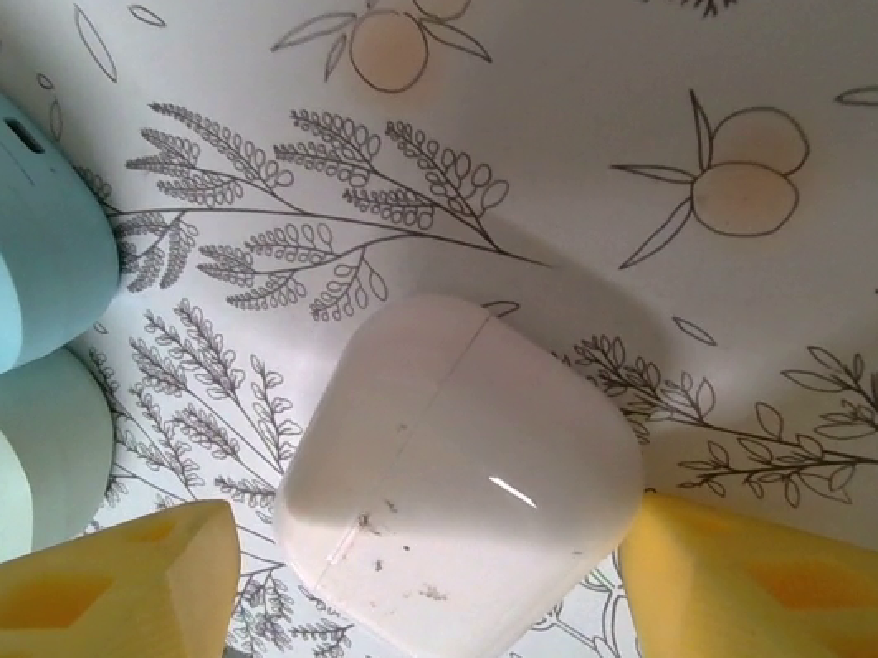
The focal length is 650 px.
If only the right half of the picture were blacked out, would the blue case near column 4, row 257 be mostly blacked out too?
no
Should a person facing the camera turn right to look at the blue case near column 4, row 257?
yes
